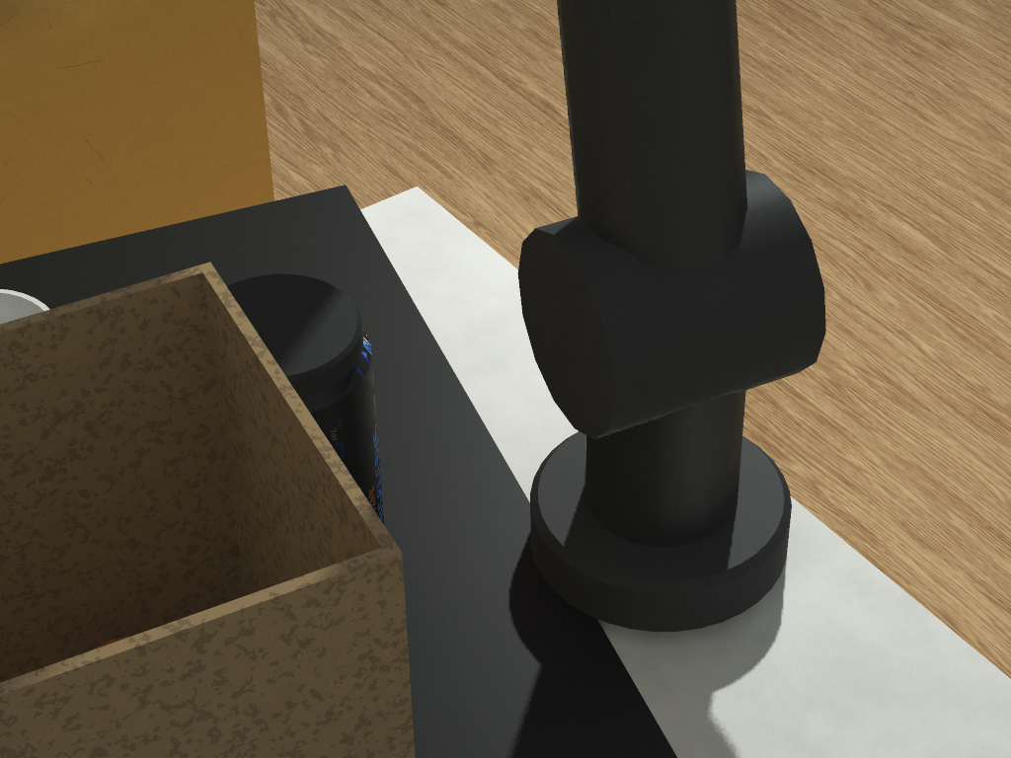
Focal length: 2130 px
deeper of the spot at pixel (x=49, y=659) and the spot at pixel (x=50, y=682):
spot at pixel (x=49, y=659)
farther target (the spot at pixel (x=911, y=363), the spot at pixel (x=640, y=127)):
spot at pixel (x=911, y=363)
excess range of the spot at pixel (x=998, y=193) relative to the spot at pixel (x=356, y=408) (cm):
175.4
Euclidean the spot at pixel (x=49, y=659)–the spot at pixel (x=50, y=682) (cm):
27.5
the spot at pixel (x=534, y=531) distance from lens (cm):
106.7
